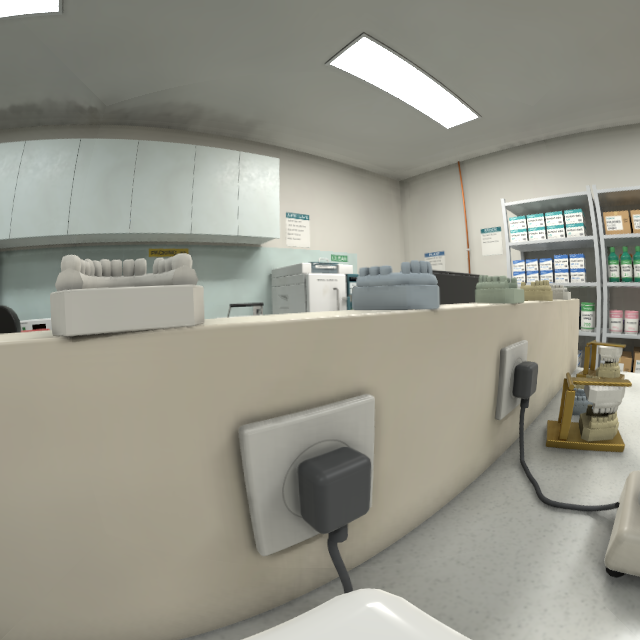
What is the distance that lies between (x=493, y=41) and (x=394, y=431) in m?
1.982

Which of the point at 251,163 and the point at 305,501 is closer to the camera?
the point at 305,501

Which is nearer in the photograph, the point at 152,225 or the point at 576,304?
the point at 576,304

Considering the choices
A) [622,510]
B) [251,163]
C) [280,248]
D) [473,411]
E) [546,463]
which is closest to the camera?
[622,510]

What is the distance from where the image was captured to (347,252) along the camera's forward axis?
299.9cm

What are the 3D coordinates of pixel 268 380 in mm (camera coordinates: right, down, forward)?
(-25, 29, 151)

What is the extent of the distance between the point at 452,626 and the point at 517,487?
0.646 ft

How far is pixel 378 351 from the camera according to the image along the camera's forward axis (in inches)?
7.62

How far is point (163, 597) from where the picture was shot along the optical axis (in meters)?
0.112

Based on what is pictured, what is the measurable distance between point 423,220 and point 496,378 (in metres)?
3.275

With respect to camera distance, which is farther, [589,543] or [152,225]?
[152,225]

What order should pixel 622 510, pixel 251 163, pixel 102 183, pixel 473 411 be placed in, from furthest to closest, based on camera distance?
pixel 251 163 → pixel 102 183 → pixel 473 411 → pixel 622 510

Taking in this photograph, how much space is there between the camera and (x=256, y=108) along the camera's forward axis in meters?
1.869

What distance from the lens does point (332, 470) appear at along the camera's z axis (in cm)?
13.8

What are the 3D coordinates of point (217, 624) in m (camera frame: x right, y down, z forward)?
(-0.066, 0.197, 0.129)

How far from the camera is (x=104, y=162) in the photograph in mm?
1463

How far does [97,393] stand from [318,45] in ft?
6.216

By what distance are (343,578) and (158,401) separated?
15.4 centimetres

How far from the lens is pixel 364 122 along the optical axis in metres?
2.127

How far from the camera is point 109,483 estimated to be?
4.12 inches

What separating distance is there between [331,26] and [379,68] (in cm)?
44.7

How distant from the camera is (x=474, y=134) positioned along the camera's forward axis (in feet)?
7.044

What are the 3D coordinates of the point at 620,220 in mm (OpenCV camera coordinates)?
(1994, -660, 1347)
